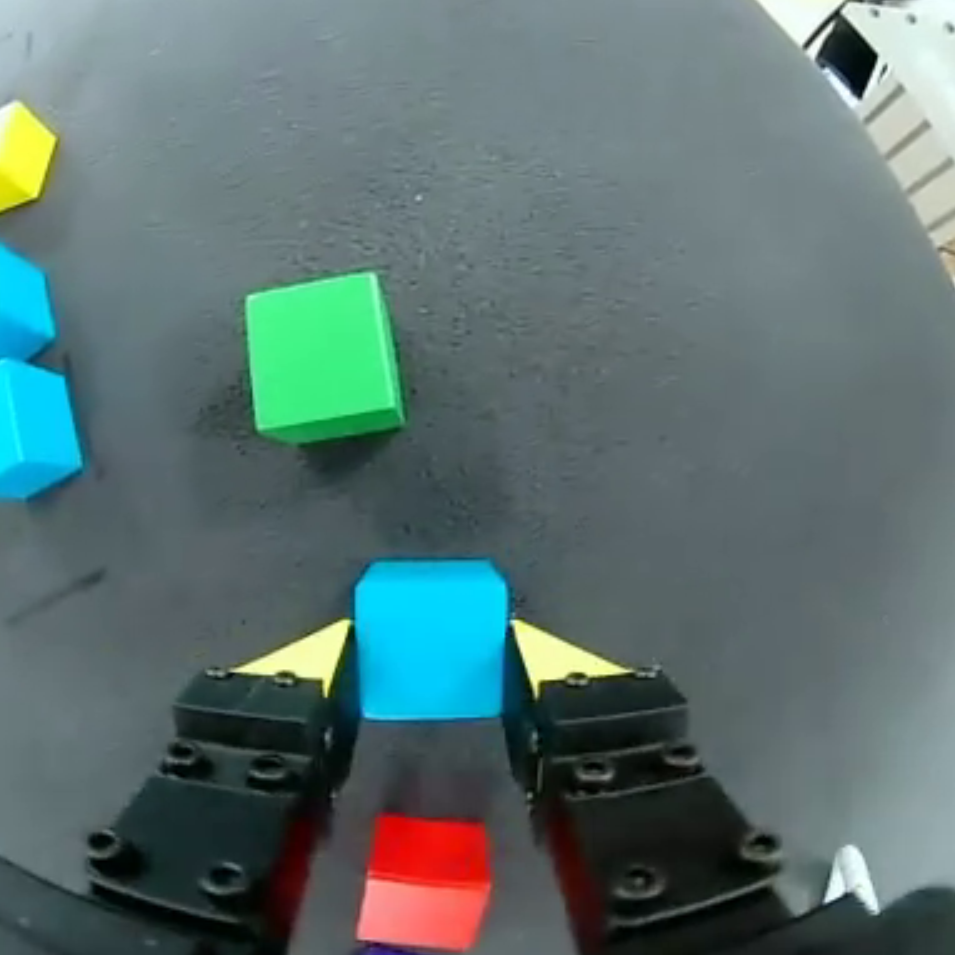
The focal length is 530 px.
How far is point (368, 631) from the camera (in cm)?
9.6
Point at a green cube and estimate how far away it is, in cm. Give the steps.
Position in the image: (323, 353)
Opposite edges: (247, 372), (396, 348)
Apparent span = √((396 − 247)² + (372 − 348)²) = 151 px
Real span ≈ 3.1 cm
Depth = focal length × real span ÷ apparent span = 530 × 3.1 ÷ 151 = 10.9 cm
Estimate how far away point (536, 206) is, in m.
0.141
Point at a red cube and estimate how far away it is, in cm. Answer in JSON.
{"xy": [423, 881], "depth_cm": 9.1}
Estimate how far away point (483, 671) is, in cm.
9.6
